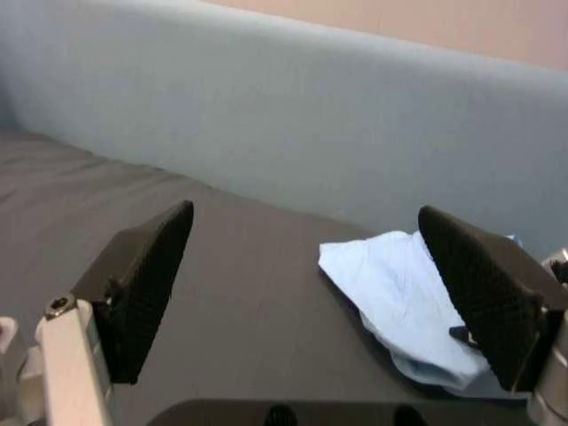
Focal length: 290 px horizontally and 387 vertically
Need depth of point (529, 356) from the camera. Measure in mm.

Approximately 80 millimeters

Are the camera and point (256, 18) more than 320 millimeters apart? (Y/N)

Y

For point (353, 110) and point (312, 264), whose distance to the camera is larger?

Point (353, 110)

